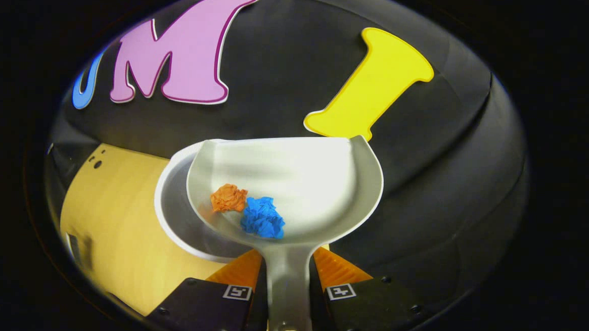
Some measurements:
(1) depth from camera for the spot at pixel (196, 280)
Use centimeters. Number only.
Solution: 5.4
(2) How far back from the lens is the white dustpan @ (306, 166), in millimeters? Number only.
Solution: 179
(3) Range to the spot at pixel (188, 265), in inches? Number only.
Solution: 9.7
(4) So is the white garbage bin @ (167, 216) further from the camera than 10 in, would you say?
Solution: No
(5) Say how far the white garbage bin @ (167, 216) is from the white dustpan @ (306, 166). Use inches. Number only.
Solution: 7.2
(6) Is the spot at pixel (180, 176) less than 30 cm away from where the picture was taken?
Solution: Yes
